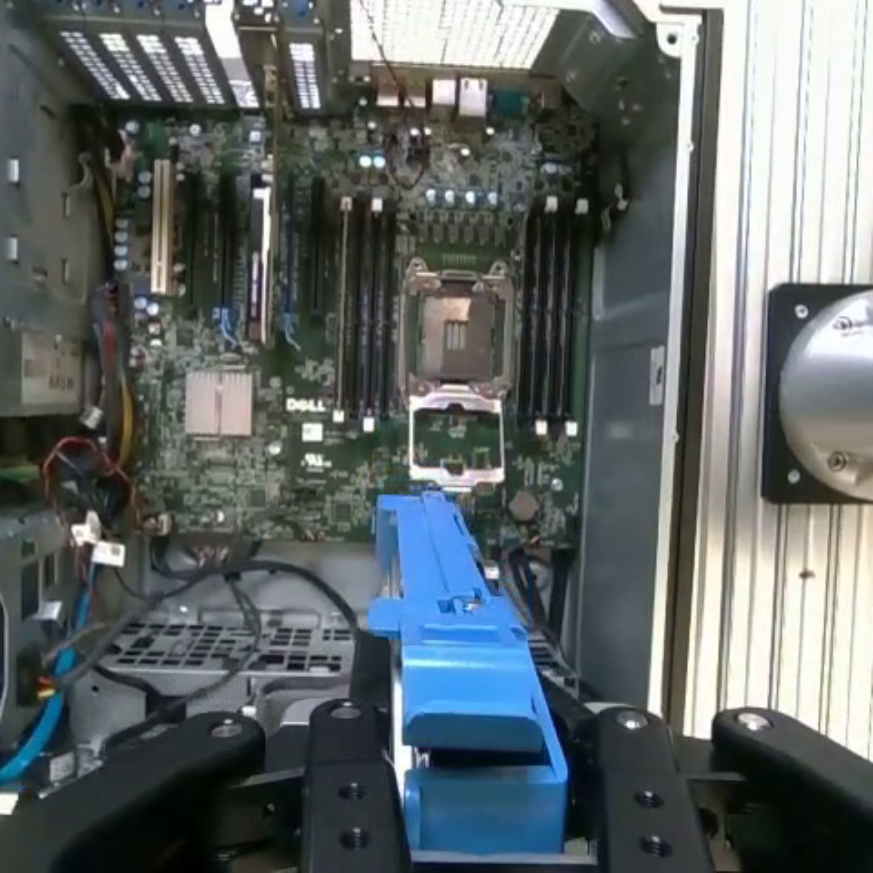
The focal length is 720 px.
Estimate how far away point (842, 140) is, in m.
0.526
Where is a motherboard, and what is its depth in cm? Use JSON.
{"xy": [355, 290], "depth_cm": 49.1}
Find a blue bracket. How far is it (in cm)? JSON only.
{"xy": [473, 695], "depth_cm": 11.0}
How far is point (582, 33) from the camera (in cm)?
37.3
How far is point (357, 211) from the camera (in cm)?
48.6
